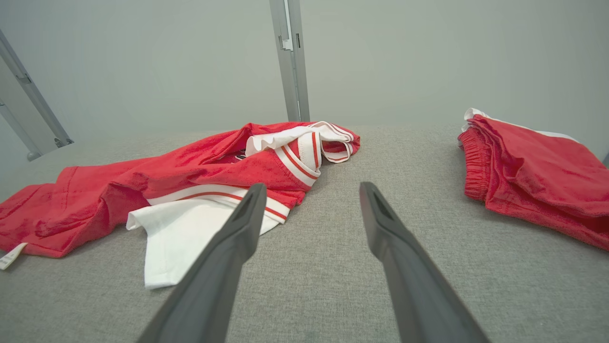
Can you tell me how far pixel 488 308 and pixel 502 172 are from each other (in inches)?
4.86

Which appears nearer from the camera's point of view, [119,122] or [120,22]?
[120,22]

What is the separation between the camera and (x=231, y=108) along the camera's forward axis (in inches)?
30.59

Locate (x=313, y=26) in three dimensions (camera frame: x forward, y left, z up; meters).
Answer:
(0.625, -0.026, 0.386)

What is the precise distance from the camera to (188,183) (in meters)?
0.249

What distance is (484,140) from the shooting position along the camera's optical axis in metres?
0.248

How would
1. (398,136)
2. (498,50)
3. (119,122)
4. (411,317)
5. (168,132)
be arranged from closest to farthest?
(411,317)
(398,136)
(168,132)
(498,50)
(119,122)

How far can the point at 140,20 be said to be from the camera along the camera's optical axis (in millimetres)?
664

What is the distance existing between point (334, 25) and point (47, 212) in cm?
67.6

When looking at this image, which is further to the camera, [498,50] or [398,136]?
[498,50]

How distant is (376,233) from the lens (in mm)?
83

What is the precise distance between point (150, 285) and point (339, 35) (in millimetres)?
670

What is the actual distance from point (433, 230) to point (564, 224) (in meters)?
0.107

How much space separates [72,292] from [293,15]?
27.26 inches

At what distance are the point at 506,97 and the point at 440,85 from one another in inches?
7.44

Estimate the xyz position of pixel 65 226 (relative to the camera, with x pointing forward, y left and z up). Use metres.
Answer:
(0.239, 0.255, -0.061)

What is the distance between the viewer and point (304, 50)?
66.1cm

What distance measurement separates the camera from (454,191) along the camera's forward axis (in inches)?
9.95

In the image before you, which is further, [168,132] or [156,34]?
[156,34]

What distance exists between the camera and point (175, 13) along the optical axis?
643mm

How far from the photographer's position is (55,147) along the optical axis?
3.109 feet

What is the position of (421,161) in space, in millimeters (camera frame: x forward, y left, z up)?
(305, -154, 11)

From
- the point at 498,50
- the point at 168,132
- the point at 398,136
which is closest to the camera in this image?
the point at 398,136
